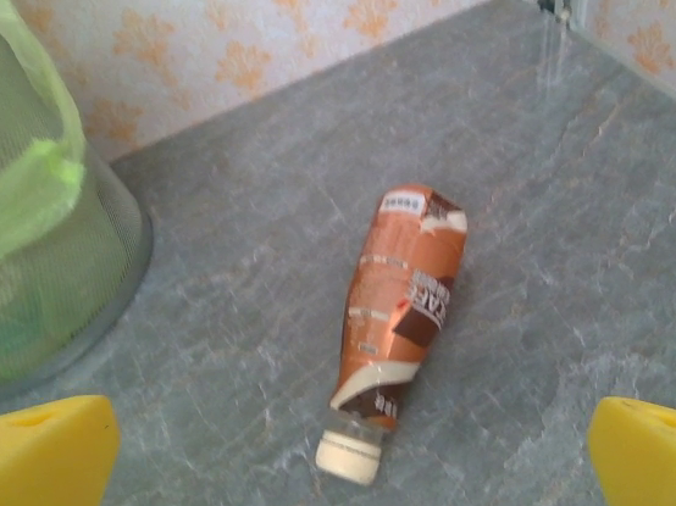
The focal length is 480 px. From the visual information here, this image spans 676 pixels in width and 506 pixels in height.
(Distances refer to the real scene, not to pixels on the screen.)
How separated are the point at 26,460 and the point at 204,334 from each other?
0.910ft

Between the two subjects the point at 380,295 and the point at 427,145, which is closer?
the point at 380,295

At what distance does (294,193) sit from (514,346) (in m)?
0.217

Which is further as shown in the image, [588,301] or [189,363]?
[189,363]

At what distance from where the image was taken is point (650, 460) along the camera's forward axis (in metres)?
0.075

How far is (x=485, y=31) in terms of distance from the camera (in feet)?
1.543

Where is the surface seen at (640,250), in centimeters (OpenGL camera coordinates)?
(18.8, 0.2, -28.9)

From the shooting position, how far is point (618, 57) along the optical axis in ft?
1.299

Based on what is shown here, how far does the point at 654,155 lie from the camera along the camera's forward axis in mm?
327

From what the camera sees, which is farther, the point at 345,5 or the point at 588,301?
the point at 345,5

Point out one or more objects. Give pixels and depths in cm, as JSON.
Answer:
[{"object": "brown-labelled bottle", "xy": [398, 300], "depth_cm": 25.5}]

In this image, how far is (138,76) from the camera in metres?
0.464

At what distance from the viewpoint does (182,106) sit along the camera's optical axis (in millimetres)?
498

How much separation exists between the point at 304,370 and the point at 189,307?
4.39 inches

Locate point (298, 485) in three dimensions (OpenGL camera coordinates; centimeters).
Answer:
(-2.2, -12.8, -26.6)

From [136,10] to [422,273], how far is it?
36.1 cm

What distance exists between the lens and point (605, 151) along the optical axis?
1.119 ft

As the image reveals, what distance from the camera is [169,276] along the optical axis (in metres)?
0.388
